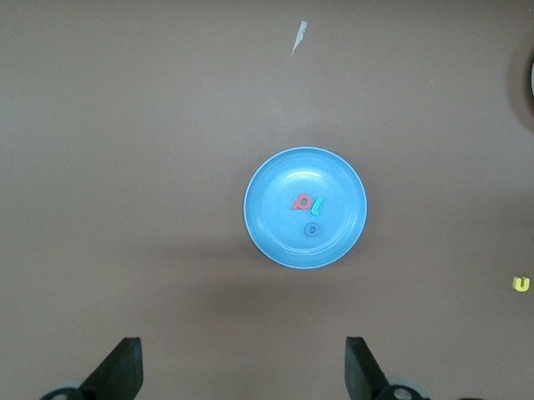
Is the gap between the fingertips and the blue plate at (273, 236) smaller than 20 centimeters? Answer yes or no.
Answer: No.
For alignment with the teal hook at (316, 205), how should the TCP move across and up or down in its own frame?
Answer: In the gripper's own frame, pointing the fingers straight at the teal hook at (316, 205) calls for a shift of 92 millimeters right and 41 millimeters up.
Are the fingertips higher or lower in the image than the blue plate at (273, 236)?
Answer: The fingertips are lower in the image.
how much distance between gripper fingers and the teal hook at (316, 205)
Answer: The fingertips are 421 millimeters from the teal hook at (316, 205).
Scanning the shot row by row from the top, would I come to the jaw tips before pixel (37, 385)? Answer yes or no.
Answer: Yes.
